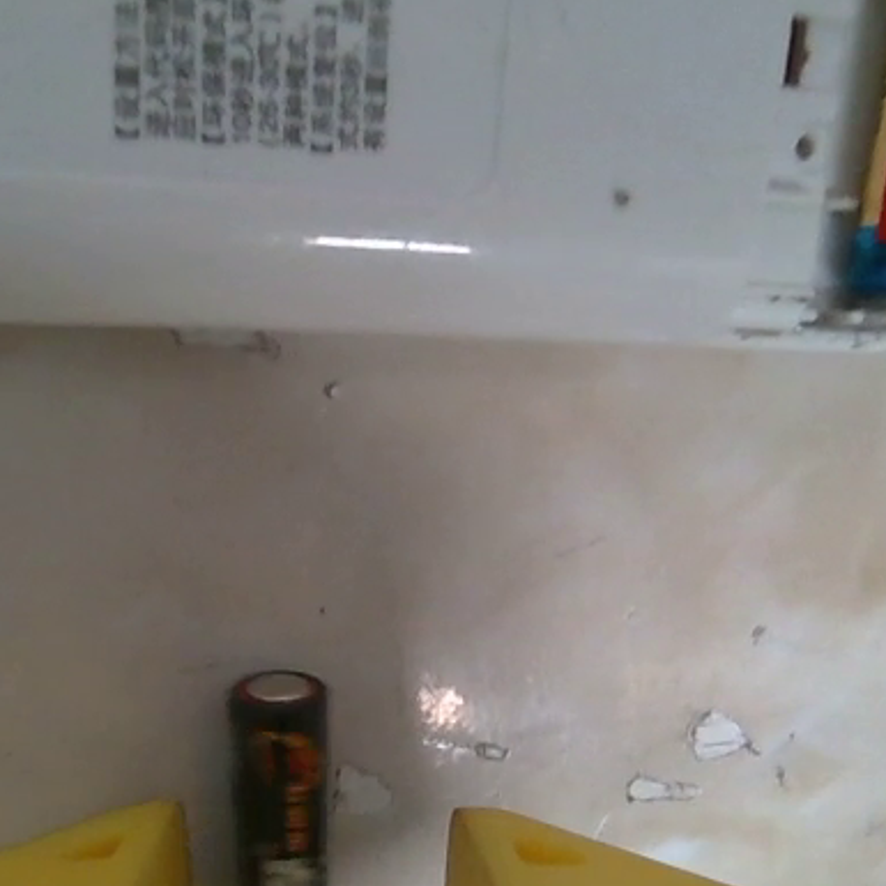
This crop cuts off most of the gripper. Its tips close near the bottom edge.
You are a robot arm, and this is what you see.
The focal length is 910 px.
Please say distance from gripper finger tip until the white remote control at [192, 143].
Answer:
6.8 cm.
